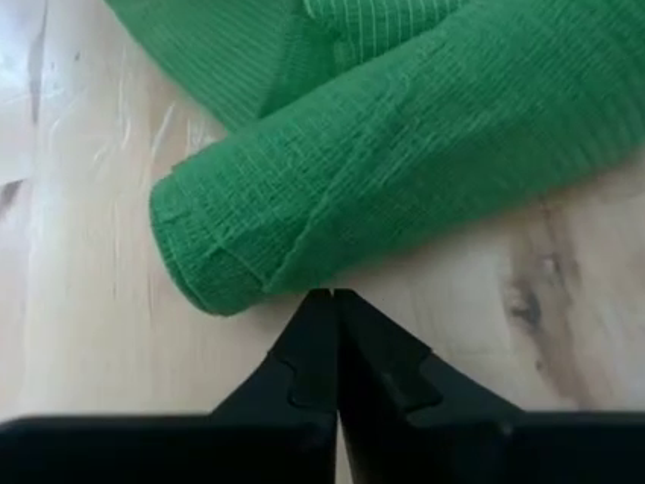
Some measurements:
Please tell me the depth of the surface at (41, 263) as seen from the camera. Answer in meters.

The surface at (41, 263) sits 0.146 m from the camera.

How far apart are the surface at (18, 194) and the surface at (478, 166) in real space, point to point? Answer in meters.

The direct distance between the surface at (18, 194) and the surface at (478, 166) works out to 0.144 m.

is the surface at (243, 372) closer than 0.08 m to the camera
(yes/no)

no

Seen from the camera, which is farther off, the surface at (18, 194) or the surface at (390, 114)?

Of the surface at (18, 194) and the surface at (390, 114), the one farther from the camera is the surface at (18, 194).

What's the depth to the surface at (578, 140)? Answer in meters.

The distance between the lens and the surface at (578, 140) is 0.107 m.

Could you estimate how far the surface at (574, 395) is from the camera? Answer in meters.

In this image, the depth of the surface at (574, 395) is roughly 0.107 m.

Could you estimate how far the surface at (478, 166) is from the camera? Answer in meters.

The range from the camera to the surface at (478, 166) is 0.105 m.

